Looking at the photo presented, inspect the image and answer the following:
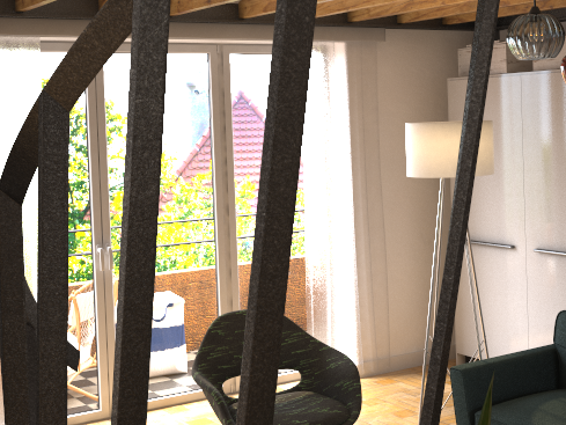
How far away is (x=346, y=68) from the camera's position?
6.73 meters

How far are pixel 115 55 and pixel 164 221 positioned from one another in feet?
3.49

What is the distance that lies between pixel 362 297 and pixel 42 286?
18.4 ft

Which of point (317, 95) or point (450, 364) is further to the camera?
point (450, 364)

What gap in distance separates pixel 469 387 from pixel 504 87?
95.3 inches

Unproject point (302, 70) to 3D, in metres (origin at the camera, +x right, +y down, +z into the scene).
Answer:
(0.02, -0.15, 1.05)

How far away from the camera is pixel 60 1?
574 centimetres

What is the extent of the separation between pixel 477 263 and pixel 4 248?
554 centimetres

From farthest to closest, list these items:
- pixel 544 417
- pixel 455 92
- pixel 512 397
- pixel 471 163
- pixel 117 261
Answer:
pixel 455 92, pixel 117 261, pixel 512 397, pixel 544 417, pixel 471 163

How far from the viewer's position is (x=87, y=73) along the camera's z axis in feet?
4.14

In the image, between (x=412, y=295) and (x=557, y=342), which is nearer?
(x=557, y=342)

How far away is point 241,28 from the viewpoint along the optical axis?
248 inches

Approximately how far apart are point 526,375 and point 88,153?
2909 millimetres

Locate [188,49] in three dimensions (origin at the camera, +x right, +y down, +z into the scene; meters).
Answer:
(-0.59, -1.02, 6.47)

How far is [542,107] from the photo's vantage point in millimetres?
6125

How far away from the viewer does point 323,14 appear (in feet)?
20.2

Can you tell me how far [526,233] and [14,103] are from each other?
312cm

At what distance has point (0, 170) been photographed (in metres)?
5.69

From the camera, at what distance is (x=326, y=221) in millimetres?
6678

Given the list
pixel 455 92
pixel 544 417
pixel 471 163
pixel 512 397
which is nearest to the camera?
pixel 471 163

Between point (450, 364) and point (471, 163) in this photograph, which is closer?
point (471, 163)

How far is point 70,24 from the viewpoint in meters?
5.80

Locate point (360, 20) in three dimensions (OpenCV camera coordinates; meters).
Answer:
(0.50, -1.23, 6.52)
